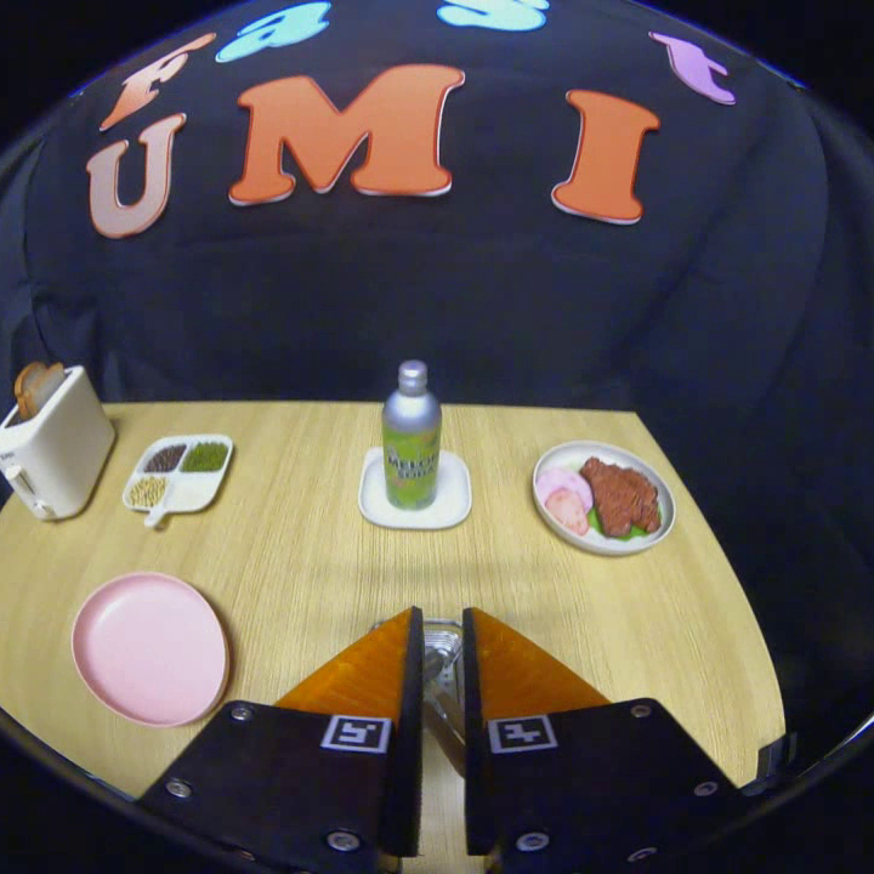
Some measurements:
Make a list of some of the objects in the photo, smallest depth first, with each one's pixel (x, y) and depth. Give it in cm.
green silver bottle: [412, 414]; 36.8 cm
white divided dish: [185, 492]; 44.1 cm
brown fried meat: [624, 499]; 44.4 cm
white divided dish: [452, 504]; 47.4 cm
white divided dish: [573, 454]; 52.8 cm

